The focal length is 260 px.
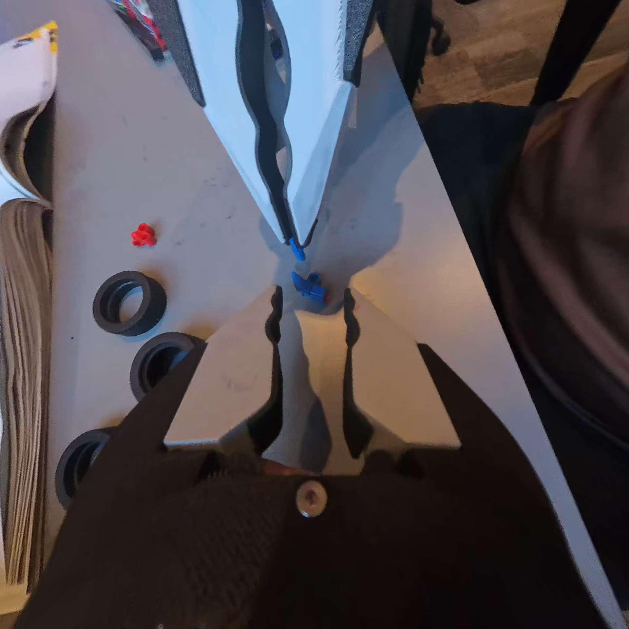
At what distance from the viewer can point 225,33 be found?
0.305 feet

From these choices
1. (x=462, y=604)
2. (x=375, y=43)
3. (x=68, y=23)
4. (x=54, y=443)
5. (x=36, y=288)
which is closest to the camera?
(x=462, y=604)

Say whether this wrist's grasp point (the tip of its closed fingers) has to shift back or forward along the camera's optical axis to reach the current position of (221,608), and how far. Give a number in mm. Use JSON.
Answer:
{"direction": "back", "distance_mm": 114}

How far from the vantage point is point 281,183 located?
0.404 ft

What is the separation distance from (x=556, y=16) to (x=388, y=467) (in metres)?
1.768

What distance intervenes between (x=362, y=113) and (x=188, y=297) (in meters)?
0.183

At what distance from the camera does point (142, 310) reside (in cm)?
16.5

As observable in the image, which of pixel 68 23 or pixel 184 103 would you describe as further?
pixel 68 23

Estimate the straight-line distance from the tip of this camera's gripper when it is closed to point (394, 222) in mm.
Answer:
69

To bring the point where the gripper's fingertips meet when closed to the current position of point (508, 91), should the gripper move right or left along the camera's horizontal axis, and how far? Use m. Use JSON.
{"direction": "right", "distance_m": 0.711}

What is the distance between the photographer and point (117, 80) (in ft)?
0.826

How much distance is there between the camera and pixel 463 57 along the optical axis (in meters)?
1.037

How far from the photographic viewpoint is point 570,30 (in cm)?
29.4

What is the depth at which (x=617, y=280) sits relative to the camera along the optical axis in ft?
0.481

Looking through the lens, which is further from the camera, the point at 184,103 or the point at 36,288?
the point at 184,103

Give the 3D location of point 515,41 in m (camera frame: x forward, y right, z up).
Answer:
(1.017, 0.774, 1.051)

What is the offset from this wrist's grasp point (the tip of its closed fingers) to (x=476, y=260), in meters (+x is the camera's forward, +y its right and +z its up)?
(0.099, 0.155, 0.036)

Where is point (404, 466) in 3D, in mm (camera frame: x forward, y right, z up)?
(65, 22, -37)

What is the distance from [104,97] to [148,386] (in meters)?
0.285

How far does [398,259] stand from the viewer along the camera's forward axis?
0.162m

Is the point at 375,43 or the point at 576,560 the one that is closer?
the point at 576,560

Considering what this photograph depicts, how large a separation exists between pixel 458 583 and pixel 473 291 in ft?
0.460

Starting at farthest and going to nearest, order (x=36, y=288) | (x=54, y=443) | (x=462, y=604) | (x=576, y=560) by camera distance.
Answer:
(x=36, y=288), (x=54, y=443), (x=576, y=560), (x=462, y=604)

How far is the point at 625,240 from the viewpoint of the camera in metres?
0.142

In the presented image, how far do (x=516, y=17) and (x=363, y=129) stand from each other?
1.553 metres

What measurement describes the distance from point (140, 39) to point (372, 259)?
1.007 feet

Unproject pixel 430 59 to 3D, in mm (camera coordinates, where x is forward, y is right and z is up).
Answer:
(1057, 467, 1023)
